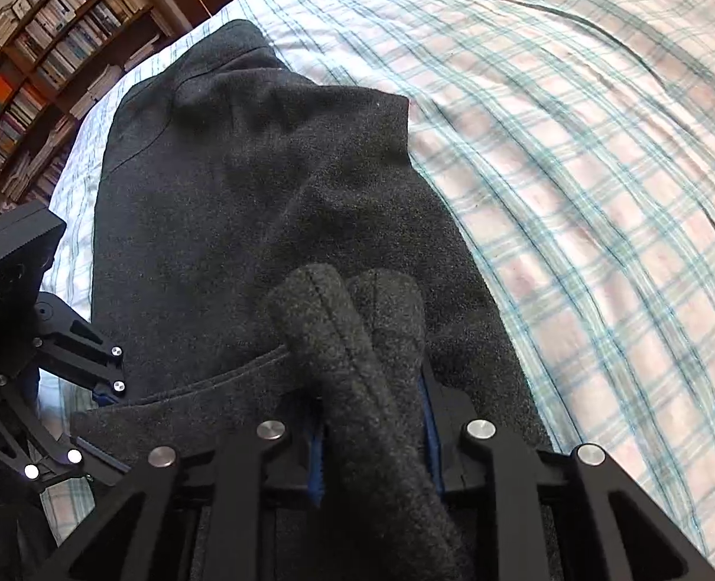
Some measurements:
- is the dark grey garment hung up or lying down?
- it's lying down on the checked sheet.
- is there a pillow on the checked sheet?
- no, there's no pillow in view.
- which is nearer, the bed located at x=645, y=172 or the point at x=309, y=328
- The point at x=309, y=328, it seems.
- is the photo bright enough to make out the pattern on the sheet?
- yes, the sheet is well lit and its checks are easy to make out.
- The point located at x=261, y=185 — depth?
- I'd estimate 8.3 inches.
